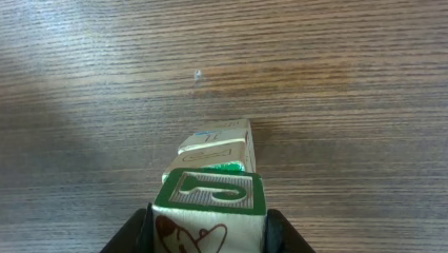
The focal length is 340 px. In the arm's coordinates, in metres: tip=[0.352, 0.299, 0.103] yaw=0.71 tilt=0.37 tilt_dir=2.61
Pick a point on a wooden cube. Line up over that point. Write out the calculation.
Wooden cube: pixel (208, 208)
Spot straight below the gripper: (208, 225)
Offset right in the picture ~ 0.000 m
Offset up in the picture ~ 0.008 m
Picture right, in the arm's axes = (cos(yaw), sin(yaw)) = (cos(0.71), sin(0.71)) = (0.758, 0.652)
Picture up, in the arm's axes = (-sin(yaw), cos(yaw)) = (-0.652, 0.758)
Move = offset right * picture right + offset up * picture up = 0.000 * (0.758, 0.652) + 0.008 * (-0.652, 0.758) = (-0.005, 0.006) m
New position = tip + move = (0.352, 0.299) + (-0.005, 0.006) = (0.347, 0.305) m
Distance to move = sqrt((-0.005)**2 + 0.006**2) = 0.008 m
Lined up to begin with (within 0.02 m)? 0.008 < 0.02, so yes
